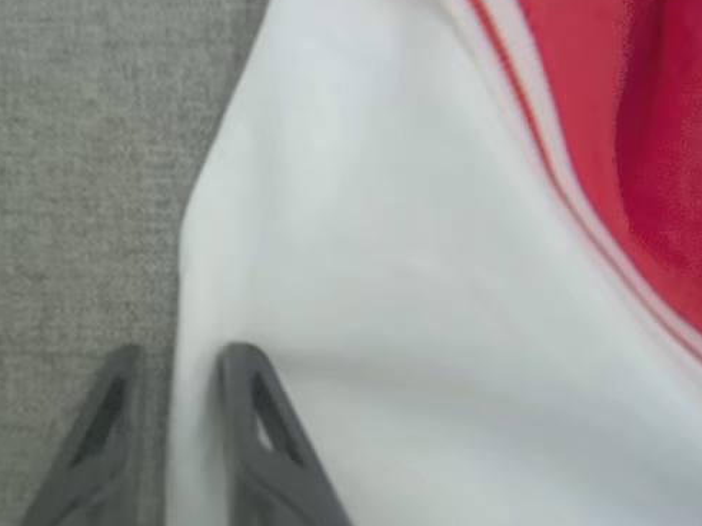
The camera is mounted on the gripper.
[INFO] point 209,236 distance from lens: 0.098 metres
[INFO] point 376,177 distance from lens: 0.105 metres
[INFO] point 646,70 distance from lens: 0.120 metres
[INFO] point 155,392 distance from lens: 0.091 metres
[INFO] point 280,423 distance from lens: 0.080 metres
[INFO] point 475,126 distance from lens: 0.105 metres
